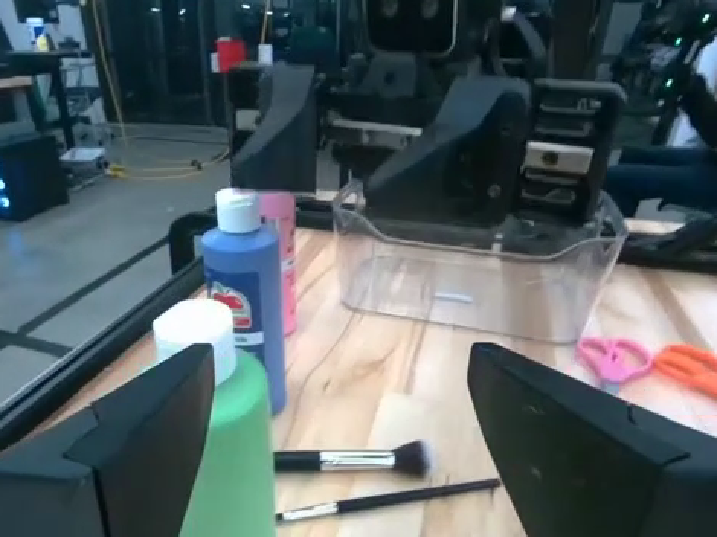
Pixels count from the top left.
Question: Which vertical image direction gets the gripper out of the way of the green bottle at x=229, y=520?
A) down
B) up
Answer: B

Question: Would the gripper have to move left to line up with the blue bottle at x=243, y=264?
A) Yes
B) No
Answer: A

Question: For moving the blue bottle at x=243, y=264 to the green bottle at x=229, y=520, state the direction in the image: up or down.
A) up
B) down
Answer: B

